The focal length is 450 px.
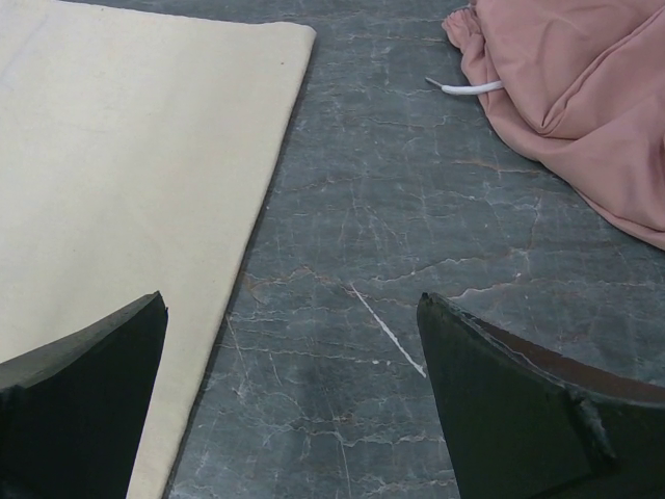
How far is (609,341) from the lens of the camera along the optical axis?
26.5 cm

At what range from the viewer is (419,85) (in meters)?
0.35

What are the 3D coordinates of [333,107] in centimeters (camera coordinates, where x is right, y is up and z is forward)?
(0.0, 10.7, 34.0)

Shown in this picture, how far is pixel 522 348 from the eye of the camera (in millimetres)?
99

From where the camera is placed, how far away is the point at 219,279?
0.27m

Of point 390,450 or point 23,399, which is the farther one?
point 390,450

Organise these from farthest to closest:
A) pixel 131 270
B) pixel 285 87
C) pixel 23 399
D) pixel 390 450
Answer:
pixel 285 87 > pixel 131 270 > pixel 390 450 > pixel 23 399

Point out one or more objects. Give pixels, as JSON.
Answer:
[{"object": "short white cord", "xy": [467, 89]}]

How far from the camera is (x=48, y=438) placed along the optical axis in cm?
7.5

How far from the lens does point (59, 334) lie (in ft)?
0.83

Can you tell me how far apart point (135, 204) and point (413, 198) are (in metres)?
0.19

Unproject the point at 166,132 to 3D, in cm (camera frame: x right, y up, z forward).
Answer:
(-12.3, 8.6, 32.2)

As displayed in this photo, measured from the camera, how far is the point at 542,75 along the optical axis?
31.2cm

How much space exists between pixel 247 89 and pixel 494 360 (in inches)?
11.85

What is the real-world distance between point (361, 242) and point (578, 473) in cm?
22.4

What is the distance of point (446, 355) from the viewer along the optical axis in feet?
0.41

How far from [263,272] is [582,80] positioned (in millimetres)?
248

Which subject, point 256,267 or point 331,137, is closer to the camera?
point 256,267
